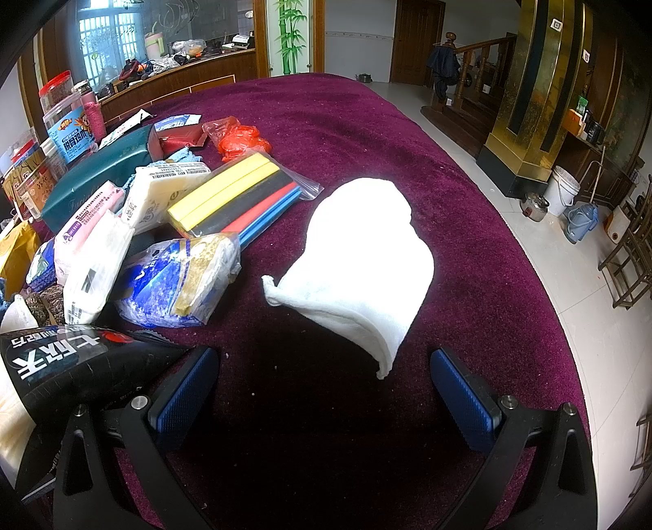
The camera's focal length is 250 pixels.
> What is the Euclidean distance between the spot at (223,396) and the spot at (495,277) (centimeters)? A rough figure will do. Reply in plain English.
The real-world distance between the spot at (223,396) and the spot at (495,277) is approximately 17 centimeters.
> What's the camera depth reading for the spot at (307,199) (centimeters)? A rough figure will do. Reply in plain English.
The range from the camera to the spot at (307,199) is 17 centimeters.
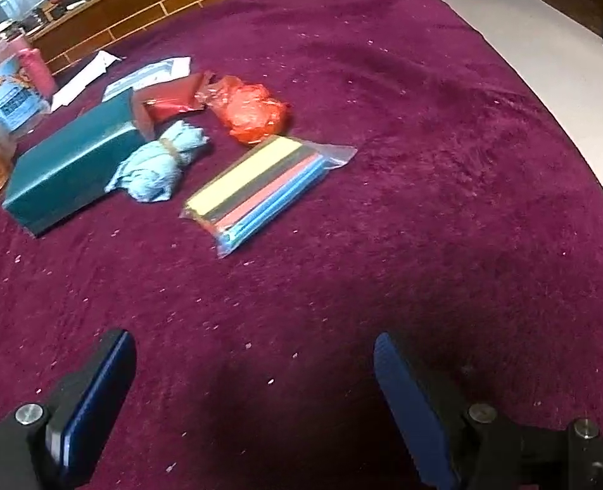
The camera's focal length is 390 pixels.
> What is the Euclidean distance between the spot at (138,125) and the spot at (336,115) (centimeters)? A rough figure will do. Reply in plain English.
The real-world distance between the spot at (138,125) and the spot at (336,115) is approximately 15 centimeters.
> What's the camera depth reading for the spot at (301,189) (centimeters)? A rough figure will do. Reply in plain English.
The range from the camera to the spot at (301,189) is 23 centimeters.
